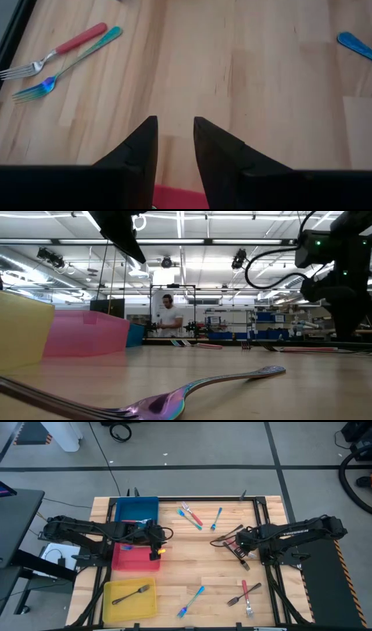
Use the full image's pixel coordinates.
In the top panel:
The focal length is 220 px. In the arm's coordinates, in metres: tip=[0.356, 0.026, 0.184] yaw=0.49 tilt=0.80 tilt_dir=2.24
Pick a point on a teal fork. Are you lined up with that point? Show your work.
Teal fork: pixel (49, 84)
Going straight down, the gripper lands at: (196, 166)
Error right in the picture: about -0.230 m
Error up in the picture: about 0.133 m
Picture right, in the arm's axes = (cos(yaw), sin(yaw)) = (cos(0.49), sin(0.49)) = (0.882, 0.471)
Picture up, in the arm's axes = (-sin(yaw), cos(yaw)) = (-0.471, 0.882)
Move = error right * picture right + error up * picture up = -0.230 * (0.882, 0.471) + 0.133 * (-0.471, 0.882) = (-0.266, 0.009) m
New position = tip + move = (0.356, 0.026) + (-0.266, 0.009) = (0.090, 0.035) m
Length of the move = sqrt((-0.266)^2 + 0.009^2) = 0.266 m
Lined up (within 0.02 m)? 0.266 >= 0.02, so no
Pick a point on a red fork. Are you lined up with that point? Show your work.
Red fork: pixel (56, 53)
Going straight down, the gripper lands at: (196, 166)
Error right in the picture: about -0.226 m
Error up in the picture: about 0.188 m
Picture right, in the arm's axes = (cos(yaw), sin(yaw)) = (cos(0.49), sin(0.49)) = (0.882, 0.471)
Picture up, in the arm's axes = (-sin(yaw), cos(yaw)) = (-0.471, 0.882)
Move = error right * picture right + error up * picture up = -0.226 * (0.882, 0.471) + 0.188 * (-0.471, 0.882) = (-0.288, 0.059) m
New position = tip + move = (0.356, 0.026) + (-0.288, 0.059) = (0.068, 0.085) m
Length of the move = sqrt((-0.288)^2 + 0.059^2) = 0.294 m
Lined up (within 0.02 m)? 0.294 >= 0.02, so no
